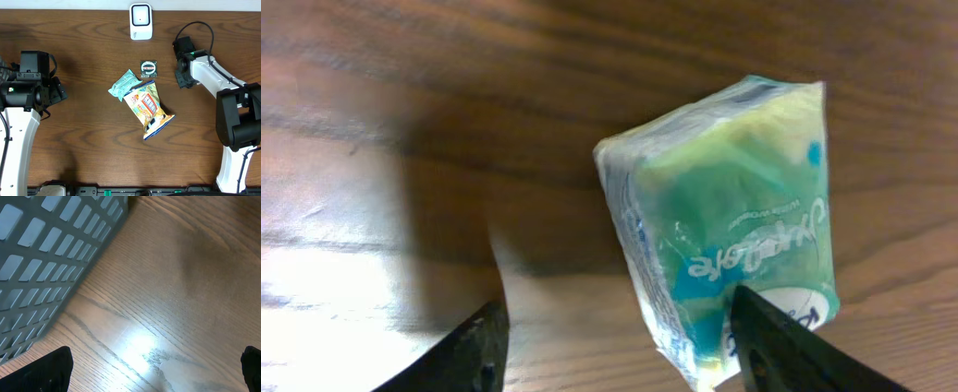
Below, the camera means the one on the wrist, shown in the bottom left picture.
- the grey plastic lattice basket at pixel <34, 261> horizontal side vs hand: left
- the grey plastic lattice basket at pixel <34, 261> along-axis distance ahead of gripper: 9 centimetres
